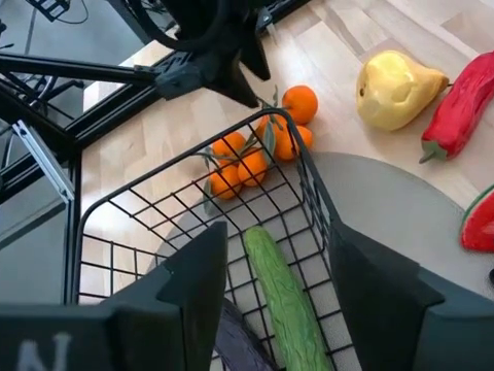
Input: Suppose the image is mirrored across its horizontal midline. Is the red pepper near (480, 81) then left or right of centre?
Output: right
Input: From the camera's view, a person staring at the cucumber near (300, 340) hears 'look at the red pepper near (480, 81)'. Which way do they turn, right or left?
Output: right
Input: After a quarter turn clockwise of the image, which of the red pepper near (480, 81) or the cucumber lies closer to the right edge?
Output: the red pepper
